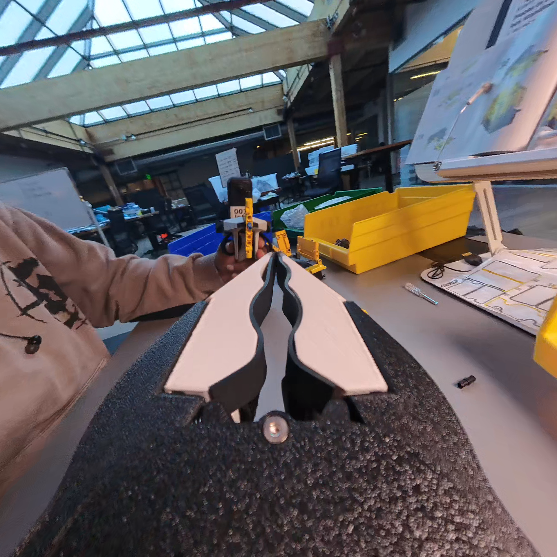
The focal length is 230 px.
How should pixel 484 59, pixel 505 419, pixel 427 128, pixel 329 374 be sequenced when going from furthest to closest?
1. pixel 427 128
2. pixel 484 59
3. pixel 505 419
4. pixel 329 374

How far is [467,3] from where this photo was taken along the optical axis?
10.895ft

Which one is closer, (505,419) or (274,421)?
(274,421)

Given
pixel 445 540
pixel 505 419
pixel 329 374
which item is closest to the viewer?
pixel 445 540

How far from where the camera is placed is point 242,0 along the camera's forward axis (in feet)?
12.754

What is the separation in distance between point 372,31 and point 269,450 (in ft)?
22.993

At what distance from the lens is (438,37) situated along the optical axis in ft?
12.773

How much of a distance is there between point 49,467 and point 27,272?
9.77 inches

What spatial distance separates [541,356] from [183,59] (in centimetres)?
602.3

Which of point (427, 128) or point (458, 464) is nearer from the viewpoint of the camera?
point (458, 464)

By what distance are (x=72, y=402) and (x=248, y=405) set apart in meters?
0.239

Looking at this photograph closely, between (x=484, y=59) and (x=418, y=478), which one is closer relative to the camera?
(x=418, y=478)

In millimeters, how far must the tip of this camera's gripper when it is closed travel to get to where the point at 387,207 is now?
591

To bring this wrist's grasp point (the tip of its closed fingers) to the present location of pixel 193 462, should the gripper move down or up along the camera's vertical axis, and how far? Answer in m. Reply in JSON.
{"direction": "down", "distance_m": 0.051}

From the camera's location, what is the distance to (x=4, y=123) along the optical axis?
159.96 inches

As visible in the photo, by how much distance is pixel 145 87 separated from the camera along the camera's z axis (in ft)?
13.969

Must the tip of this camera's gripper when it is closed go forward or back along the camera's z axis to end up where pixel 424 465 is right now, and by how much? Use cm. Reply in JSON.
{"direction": "back", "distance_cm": 10.6}

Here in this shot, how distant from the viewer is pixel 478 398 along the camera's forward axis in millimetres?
191

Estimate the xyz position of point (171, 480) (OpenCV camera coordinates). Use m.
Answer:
(-0.020, 0.038, 0.044)

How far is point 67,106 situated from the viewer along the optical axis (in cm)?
414.8

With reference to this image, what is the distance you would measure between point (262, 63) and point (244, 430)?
19.924 ft

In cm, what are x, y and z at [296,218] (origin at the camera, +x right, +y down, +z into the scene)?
(4.9, -16.8, 65.8)

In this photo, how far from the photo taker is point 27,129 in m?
4.999

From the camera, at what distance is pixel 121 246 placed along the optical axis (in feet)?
11.133

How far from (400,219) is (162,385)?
456mm

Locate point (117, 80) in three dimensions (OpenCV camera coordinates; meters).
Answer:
(-2.871, -3.527, 4.156)

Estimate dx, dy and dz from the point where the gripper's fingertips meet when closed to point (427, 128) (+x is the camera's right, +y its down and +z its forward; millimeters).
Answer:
(227, -214, 204)
